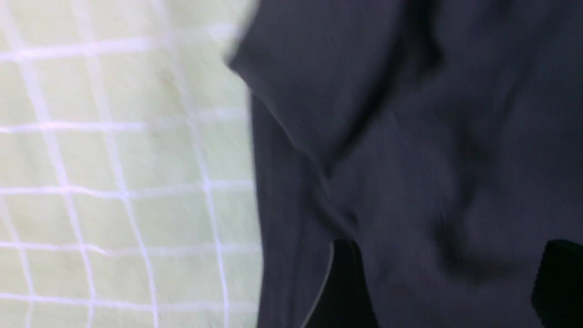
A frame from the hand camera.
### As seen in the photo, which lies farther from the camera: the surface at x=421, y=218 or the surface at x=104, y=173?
The surface at x=104, y=173

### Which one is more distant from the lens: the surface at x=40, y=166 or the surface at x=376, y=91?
The surface at x=40, y=166

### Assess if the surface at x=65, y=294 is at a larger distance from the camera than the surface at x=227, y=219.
Yes

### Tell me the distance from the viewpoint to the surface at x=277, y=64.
20.6 centimetres

